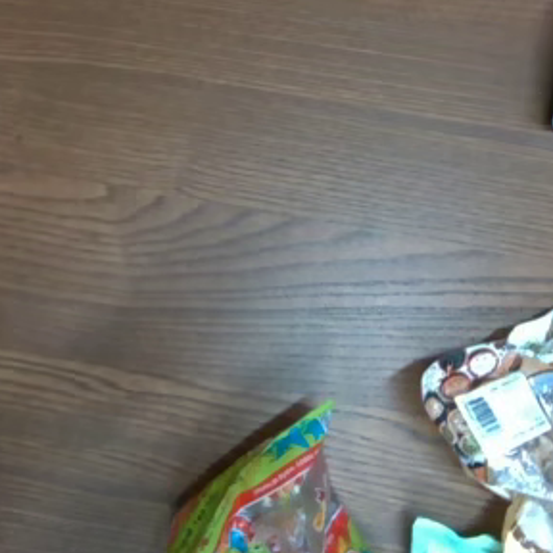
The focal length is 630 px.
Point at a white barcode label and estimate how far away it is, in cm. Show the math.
Pixel: (504, 415)
Edge pixels: (471, 431), (535, 397)
Size in the image = √((535 - 471)² + (431 - 397)²) = 72 px
True size ≈ 4.6 cm
Distance from the camera = focal length · true size / size in the image = 630 · 4.6 / 72 = 40.2 cm
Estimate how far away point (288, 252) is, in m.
0.436
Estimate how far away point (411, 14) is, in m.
0.474
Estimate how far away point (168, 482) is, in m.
0.405
